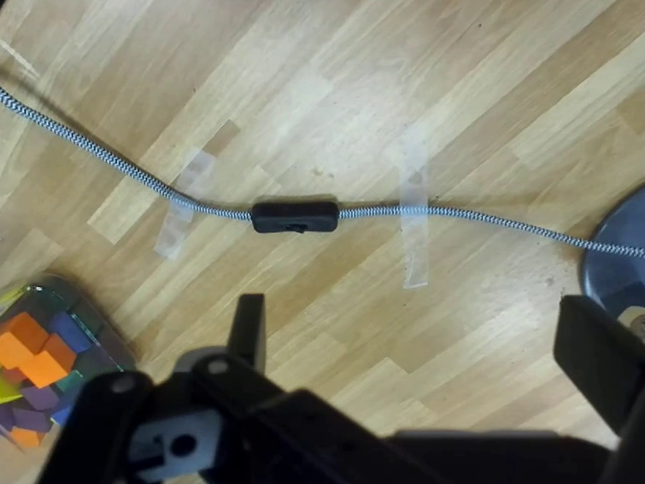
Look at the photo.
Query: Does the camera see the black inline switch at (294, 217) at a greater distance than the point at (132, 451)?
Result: Yes.
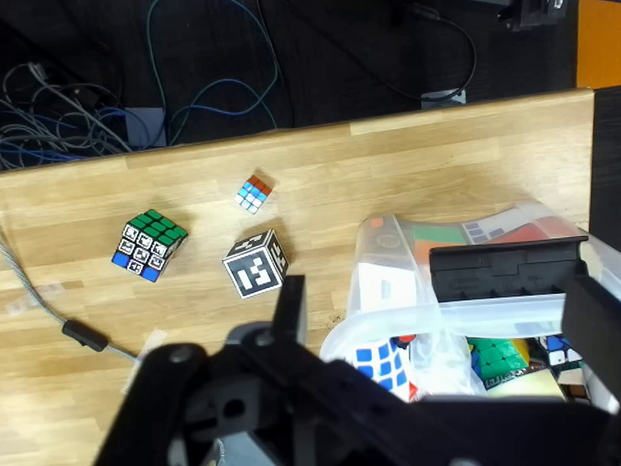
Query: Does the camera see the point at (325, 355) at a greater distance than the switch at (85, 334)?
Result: No.
